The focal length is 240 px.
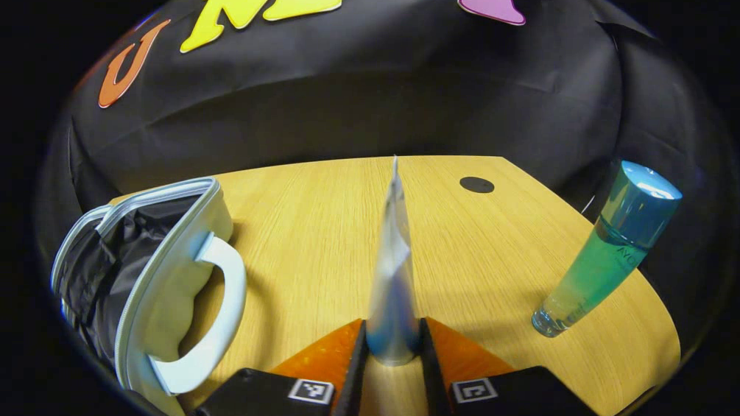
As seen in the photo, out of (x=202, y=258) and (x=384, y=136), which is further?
(x=384, y=136)

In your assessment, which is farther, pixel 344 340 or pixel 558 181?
pixel 558 181

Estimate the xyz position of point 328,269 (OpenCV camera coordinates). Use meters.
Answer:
(-0.038, 0.062, 0.199)

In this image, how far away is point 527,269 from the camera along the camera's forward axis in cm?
17.8

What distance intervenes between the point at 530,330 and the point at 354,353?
0.446ft

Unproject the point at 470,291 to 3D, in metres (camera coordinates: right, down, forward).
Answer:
(0.081, 0.078, 0.166)

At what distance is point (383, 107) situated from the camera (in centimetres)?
38.8

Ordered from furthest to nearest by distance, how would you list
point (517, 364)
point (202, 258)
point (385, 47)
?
point (385, 47)
point (202, 258)
point (517, 364)

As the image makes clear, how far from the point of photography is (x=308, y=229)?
25.4 cm

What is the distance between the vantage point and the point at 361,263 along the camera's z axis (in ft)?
0.67

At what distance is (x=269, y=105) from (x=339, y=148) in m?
0.17

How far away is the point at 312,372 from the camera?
7.3 centimetres

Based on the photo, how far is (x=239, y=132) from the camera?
39.5cm

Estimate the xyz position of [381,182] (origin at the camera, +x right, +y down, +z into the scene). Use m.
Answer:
(0.016, -0.042, 0.342)

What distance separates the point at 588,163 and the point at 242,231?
0.76 m

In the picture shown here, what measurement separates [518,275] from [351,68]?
1.389 ft

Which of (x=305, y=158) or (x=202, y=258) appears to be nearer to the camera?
(x=202, y=258)

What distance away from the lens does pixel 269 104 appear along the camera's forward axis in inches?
14.54

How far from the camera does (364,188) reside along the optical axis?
331 millimetres

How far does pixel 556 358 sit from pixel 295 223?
0.30m

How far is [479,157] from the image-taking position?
43.5cm

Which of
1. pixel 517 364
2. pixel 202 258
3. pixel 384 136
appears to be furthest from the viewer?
pixel 384 136

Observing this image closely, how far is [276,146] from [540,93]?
55.9 cm
